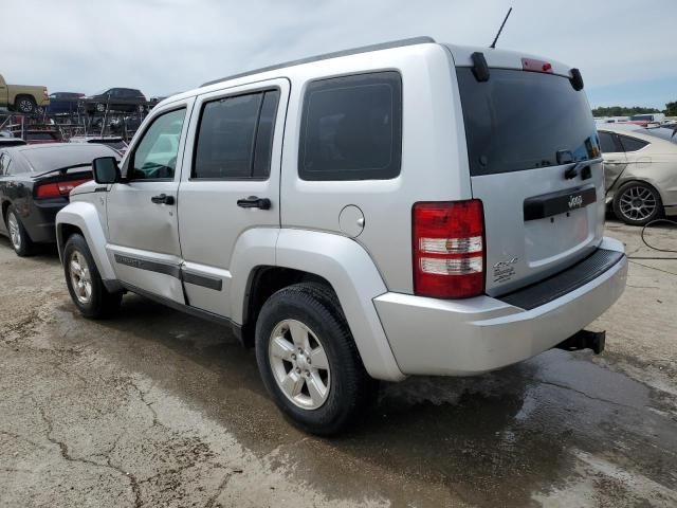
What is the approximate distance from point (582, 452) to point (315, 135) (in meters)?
2.06

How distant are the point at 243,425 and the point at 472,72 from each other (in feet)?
7.19

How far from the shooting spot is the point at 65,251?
483cm

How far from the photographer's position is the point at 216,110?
329 centimetres

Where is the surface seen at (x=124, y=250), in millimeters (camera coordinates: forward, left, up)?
(4055, 1642, 28)

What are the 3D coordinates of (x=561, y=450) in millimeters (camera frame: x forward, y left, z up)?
(2658, -1119, -986)

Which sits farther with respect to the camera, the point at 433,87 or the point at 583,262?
the point at 583,262

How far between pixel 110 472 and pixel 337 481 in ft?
3.68

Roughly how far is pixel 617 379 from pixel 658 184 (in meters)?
5.33

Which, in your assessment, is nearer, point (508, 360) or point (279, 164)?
point (508, 360)

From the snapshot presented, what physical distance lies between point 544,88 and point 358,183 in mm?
1149

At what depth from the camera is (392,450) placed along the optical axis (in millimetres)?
2703

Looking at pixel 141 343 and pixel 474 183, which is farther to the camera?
pixel 141 343

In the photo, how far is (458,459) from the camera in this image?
2613 mm

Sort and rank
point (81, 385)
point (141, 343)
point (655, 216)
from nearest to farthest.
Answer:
point (81, 385) < point (141, 343) < point (655, 216)

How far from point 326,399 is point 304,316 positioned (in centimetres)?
44

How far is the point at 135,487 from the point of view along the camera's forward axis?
2.49 m

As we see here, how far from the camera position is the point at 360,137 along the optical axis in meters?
2.45

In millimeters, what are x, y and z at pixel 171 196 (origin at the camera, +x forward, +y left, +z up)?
(3461, 1090, 377)

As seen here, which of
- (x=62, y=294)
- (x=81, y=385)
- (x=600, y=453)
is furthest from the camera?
(x=62, y=294)

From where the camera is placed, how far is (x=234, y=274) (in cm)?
306

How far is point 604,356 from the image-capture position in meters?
3.73

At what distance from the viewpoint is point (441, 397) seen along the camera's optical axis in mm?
3223
